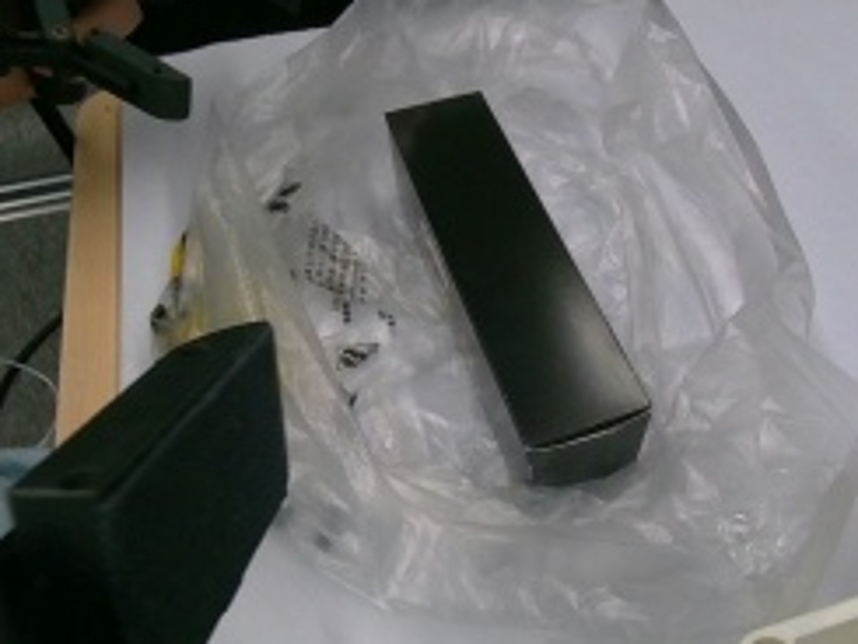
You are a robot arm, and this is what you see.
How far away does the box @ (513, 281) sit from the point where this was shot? about 11.6 in
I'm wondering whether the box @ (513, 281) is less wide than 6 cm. yep
